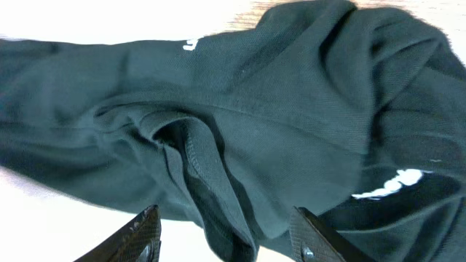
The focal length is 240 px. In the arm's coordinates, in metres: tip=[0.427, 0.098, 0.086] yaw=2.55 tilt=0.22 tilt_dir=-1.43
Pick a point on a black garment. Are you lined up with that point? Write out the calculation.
Black garment: pixel (248, 126)
Going straight down, the gripper lands at: (246, 152)
Gap right in the image ≈ 0.001 m
Gap up in the image ≈ 0.019 m
Image right, in the arm's axes = (cos(yaw), sin(yaw)) = (cos(2.55), sin(2.55)) = (-0.830, 0.558)
Image up, in the arm's axes = (-sin(yaw), cos(yaw)) = (-0.558, -0.830)
Move = gap right × image right + gap up × image up = 0.001 × (-0.830, 0.558) + 0.019 × (-0.558, -0.830) = (-0.011, -0.015) m
Goal = tip + move = (0.427, 0.098) + (-0.011, -0.015) = (0.416, 0.083) m
Distance to move = √((-0.011)² + (-0.015)²) = 0.019 m
Lined up (within 0.02 m)? 0.019 < 0.02, so yes
